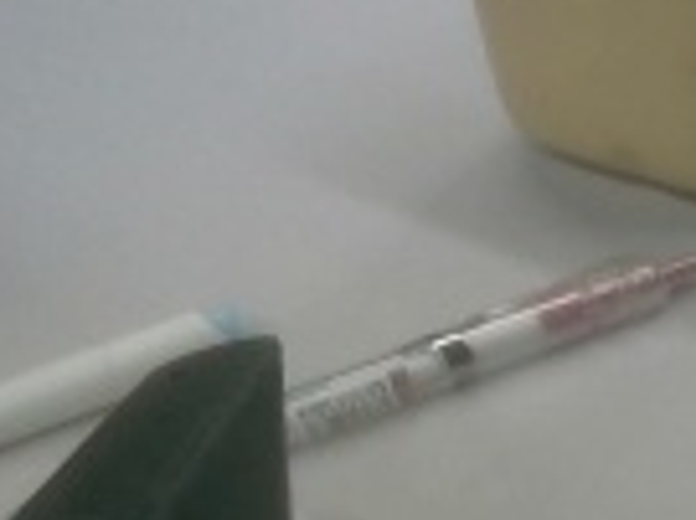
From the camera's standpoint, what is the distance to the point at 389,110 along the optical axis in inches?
12.41

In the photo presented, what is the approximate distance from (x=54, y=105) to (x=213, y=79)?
0.051 m

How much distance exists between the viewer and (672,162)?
24.1cm

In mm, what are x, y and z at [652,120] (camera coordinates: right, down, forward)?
(66, -30, 238)

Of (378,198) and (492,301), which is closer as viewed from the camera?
(492,301)

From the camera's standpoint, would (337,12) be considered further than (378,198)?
Yes

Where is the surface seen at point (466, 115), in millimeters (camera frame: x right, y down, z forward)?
(33, -38, 302)

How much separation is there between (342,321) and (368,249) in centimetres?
2.4

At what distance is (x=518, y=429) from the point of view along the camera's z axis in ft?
0.704

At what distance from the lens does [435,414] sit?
0.734 feet

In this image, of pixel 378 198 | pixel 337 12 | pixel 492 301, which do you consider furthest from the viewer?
pixel 337 12

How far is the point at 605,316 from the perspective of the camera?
0.738 ft

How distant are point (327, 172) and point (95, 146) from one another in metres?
0.080

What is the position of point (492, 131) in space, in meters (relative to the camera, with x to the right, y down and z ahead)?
(0.039, -0.033, 0.293)

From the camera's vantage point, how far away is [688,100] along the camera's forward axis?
226mm

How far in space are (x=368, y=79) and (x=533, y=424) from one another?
0.480ft

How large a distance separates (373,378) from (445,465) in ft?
0.077

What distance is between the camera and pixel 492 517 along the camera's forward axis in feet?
0.659

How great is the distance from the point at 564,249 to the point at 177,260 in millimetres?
98

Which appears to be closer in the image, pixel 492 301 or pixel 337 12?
pixel 492 301

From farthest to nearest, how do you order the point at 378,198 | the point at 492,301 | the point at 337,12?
1. the point at 337,12
2. the point at 378,198
3. the point at 492,301

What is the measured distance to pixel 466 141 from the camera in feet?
0.964

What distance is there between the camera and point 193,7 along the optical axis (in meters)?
0.395
